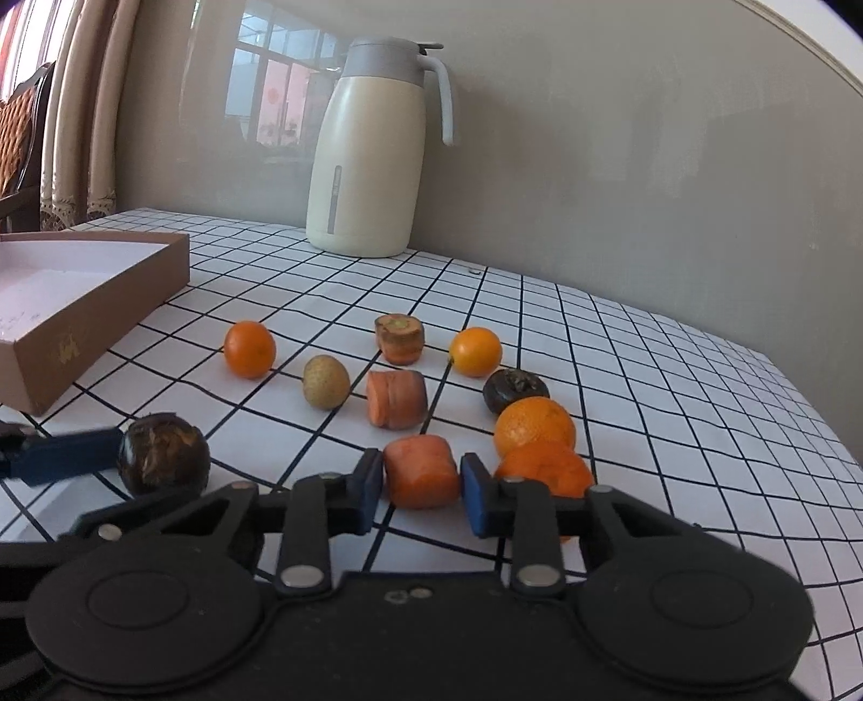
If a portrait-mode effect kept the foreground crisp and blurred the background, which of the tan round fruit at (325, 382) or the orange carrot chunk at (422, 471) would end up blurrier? the tan round fruit
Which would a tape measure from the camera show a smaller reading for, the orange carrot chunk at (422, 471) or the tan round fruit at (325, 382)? the orange carrot chunk
